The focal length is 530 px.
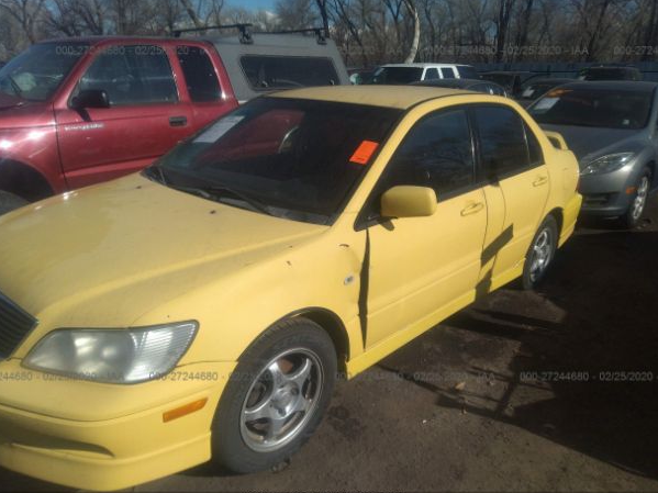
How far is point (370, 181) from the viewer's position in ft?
8.63

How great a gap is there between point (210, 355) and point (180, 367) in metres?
0.12

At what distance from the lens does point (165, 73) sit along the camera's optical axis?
16.2ft

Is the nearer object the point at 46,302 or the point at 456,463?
the point at 46,302

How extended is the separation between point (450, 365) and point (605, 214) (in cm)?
333

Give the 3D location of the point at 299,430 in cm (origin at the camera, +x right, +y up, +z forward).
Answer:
(-14, -89, 254)

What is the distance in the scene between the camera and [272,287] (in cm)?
218

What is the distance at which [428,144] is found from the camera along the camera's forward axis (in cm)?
306

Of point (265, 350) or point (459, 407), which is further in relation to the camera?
point (459, 407)

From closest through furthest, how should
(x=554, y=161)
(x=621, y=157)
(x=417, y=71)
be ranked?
(x=554, y=161), (x=621, y=157), (x=417, y=71)

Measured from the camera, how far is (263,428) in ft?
7.91

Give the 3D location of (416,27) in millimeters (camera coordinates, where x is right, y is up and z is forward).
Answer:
(3460, 8610, 20651)

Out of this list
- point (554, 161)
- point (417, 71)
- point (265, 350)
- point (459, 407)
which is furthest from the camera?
point (417, 71)

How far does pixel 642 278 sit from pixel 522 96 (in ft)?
31.5

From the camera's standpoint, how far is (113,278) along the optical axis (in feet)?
6.84

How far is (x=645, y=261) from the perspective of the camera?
5069mm

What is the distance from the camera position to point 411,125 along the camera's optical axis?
2.90 metres

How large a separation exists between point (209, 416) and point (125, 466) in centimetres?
34

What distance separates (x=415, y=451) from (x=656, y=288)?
3097mm

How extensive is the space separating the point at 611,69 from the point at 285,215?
1828cm

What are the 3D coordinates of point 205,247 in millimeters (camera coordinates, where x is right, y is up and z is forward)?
(-538, -5, 2299)

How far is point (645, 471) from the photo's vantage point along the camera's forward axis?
100 inches

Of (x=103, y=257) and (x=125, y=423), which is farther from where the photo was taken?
(x=103, y=257)
